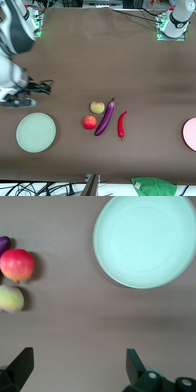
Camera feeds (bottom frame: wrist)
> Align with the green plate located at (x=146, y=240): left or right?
Right for the green plate located at (x=146, y=240).
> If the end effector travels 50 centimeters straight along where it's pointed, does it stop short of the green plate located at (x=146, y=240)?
no
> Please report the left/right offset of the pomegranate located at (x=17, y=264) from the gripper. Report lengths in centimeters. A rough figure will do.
16 centimeters to the left, roughly.
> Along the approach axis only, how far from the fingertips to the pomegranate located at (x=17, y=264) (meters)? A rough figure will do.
Still 0.21 meters.
